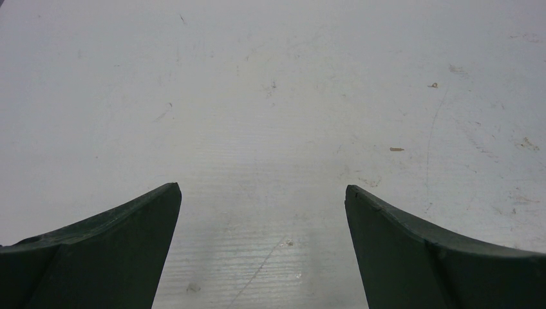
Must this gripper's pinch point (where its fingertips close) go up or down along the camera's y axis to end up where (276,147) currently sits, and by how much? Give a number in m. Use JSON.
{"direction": "up", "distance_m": 0.026}

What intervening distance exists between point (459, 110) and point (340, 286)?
0.201m

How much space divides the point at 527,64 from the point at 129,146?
1.337ft

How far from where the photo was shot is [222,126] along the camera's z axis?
24.0cm

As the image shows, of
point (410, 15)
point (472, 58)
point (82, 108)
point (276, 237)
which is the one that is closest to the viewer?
point (276, 237)

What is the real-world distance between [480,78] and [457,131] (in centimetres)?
7.9

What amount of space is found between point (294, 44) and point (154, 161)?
18.3cm

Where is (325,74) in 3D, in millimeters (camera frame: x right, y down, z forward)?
(53, -82, 274)

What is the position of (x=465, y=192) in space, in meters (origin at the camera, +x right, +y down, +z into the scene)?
(0.157, 0.028, 0.223)

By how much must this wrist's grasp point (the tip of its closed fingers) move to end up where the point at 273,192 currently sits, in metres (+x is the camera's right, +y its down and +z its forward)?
(0.007, 0.010, 0.065)

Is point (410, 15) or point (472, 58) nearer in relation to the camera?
point (472, 58)

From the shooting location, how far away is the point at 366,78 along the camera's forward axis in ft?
0.900

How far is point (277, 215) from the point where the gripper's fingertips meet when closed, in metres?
0.064

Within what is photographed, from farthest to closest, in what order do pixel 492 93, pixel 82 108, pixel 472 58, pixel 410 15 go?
pixel 410 15
pixel 472 58
pixel 492 93
pixel 82 108

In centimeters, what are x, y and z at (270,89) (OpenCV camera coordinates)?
(-0.1, -6.5, 26.2)

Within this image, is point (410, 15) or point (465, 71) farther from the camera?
point (410, 15)

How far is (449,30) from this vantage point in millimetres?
316

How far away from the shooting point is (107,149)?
225 mm

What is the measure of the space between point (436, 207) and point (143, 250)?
208mm

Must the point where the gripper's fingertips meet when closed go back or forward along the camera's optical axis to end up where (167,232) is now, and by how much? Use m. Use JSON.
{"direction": "back", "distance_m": 0.018}

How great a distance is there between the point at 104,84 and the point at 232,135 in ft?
0.433

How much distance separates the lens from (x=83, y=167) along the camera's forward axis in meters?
0.216

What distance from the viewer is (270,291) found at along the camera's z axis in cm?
18.3

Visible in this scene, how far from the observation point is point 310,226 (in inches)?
8.04

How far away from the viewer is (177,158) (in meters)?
0.224

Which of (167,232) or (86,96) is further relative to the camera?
(86,96)

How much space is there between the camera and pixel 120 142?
228 millimetres
